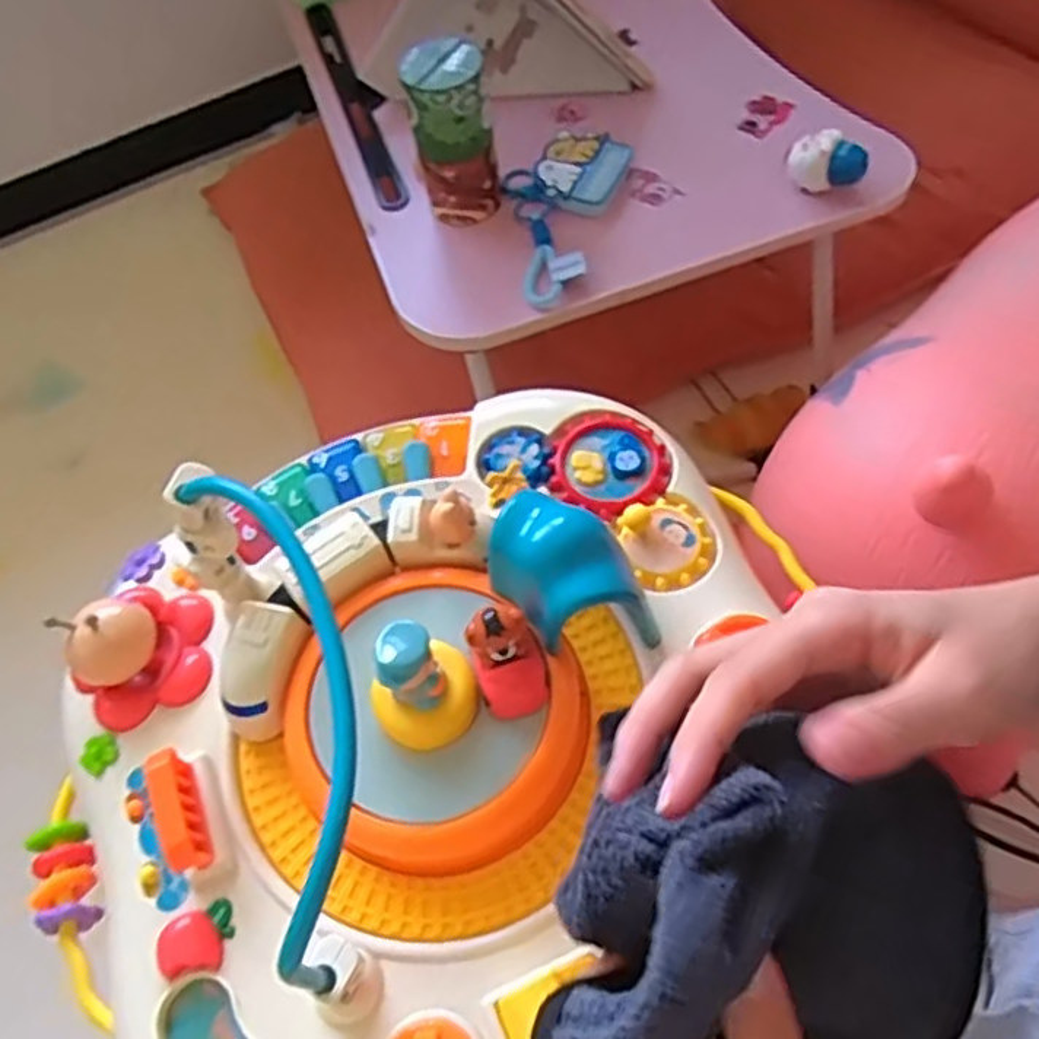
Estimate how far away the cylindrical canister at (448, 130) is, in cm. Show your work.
Edges: (436, 38), (460, 225)
Actual size ≈ 13.3 cm
Size in pixels = √((460 - 436)² + (225 - 38)²) = 189 px
Focal length ≈ 900 px
Distance from the camera = focal length × actual size / size in pixels = 900 × 13.3 / 189 = 63.3 cm
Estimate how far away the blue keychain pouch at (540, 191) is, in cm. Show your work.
Edges: (606, 133), (533, 307)
Actual size ≈ 13.6 cm
Size in pixels = √((606 - 533)² + (307 - 133)²) = 189 px
Distance from the camera = focal length × actual size / size in pixels = 900 × 13.6 / 189 = 64.8 cm
